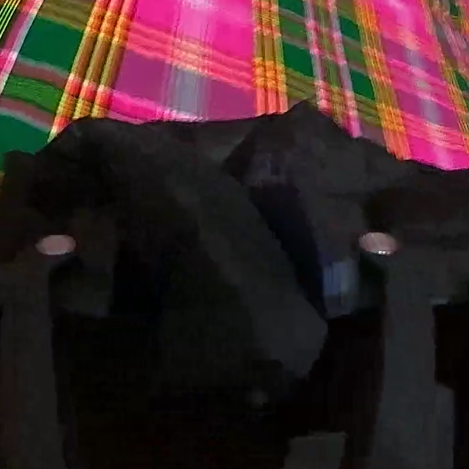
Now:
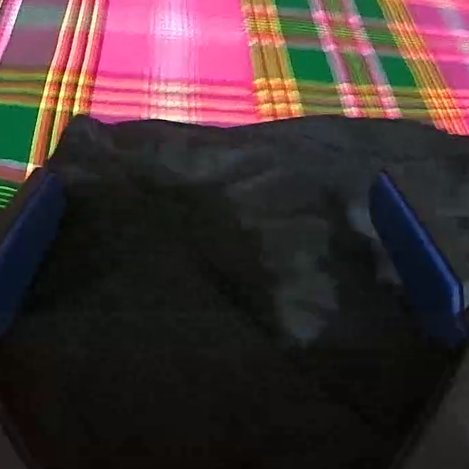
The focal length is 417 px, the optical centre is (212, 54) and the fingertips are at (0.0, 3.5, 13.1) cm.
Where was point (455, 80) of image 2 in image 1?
[405, 105]
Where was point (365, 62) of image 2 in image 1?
[339, 70]
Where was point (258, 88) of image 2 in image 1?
[256, 64]
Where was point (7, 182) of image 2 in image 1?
[50, 84]
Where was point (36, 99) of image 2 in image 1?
[81, 24]
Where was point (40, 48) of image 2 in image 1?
out of view
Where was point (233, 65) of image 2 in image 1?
[240, 42]
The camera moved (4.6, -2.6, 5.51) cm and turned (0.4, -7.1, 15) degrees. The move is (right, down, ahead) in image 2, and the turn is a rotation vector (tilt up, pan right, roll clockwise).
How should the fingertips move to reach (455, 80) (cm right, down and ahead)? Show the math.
Same point in image 1: (405, 105)
Lens distortion: too large to triangulate
Depth ≈ 30.6 cm
Right of the camera ≈ 20.3 cm
Down from the camera ≈ 2.1 cm
Offset = (right, down, depth) - fingertips = (20.3, 2.1, 30.6) - (0.0, 3.5, 13.1) = (20.3, -1.4, 17.5) cm
Would closing now pinch that exact spot? no
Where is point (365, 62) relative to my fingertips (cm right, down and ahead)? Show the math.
Same point in image 1: (339, 70)
Lens distortion: too large to triangulate
Depth ≈ 30.1 cm
Right of the camera ≈ 11.6 cm
Down from the camera ≈ 0.6 cm
Offset = (right, down, depth) - fingertips = (11.6, 0.6, 30.1) - (0.0, 3.5, 13.1) = (11.6, -2.9, 17.0) cm
Would closing now pinch that exact spot? no
